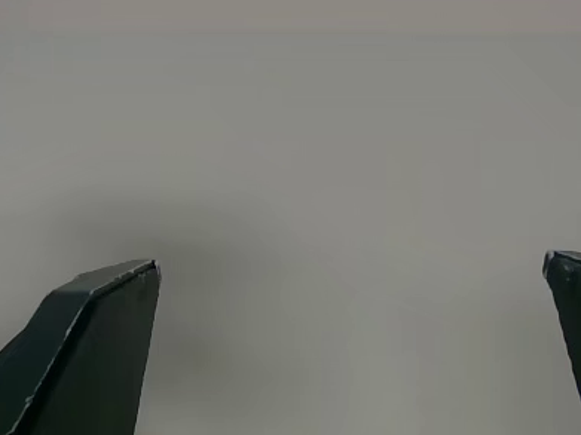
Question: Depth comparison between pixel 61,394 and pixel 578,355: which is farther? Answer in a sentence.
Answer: The farther one is pixel 578,355.

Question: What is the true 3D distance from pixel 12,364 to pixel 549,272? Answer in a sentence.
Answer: I'd say 85 mm.

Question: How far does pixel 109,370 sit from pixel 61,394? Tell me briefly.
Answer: Best guess: 12 mm.

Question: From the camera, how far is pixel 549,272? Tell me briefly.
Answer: 103 mm from the camera.

